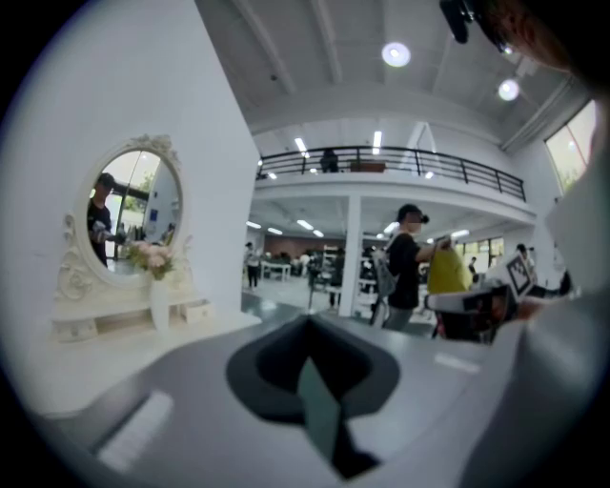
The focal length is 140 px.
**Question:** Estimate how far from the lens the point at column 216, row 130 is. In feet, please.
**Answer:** approximately 2.4 ft

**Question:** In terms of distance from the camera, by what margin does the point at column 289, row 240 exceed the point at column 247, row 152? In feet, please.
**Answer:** approximately 16.4 ft

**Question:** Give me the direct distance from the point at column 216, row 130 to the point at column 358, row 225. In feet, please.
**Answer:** approximately 8.2 ft

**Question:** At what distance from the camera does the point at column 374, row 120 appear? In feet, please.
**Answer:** approximately 11.2 ft

